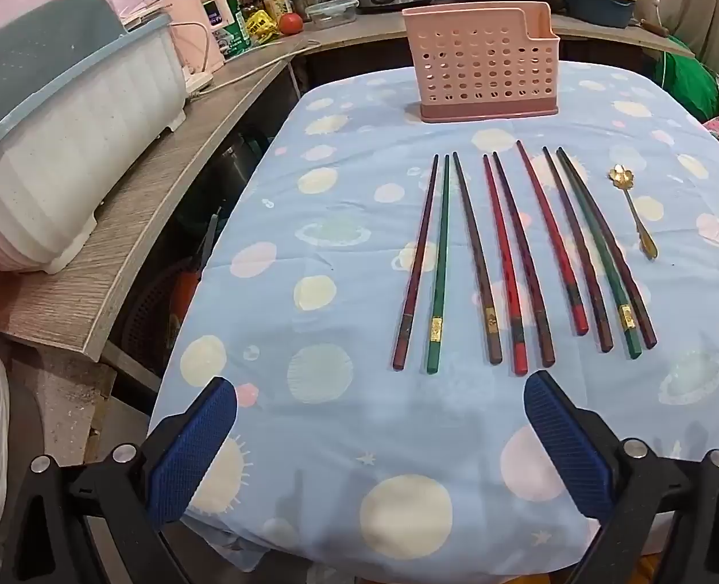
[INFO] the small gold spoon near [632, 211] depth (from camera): 9.9 in
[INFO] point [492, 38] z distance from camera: 11.9 in
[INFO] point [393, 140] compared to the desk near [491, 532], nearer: the desk near [491, 532]
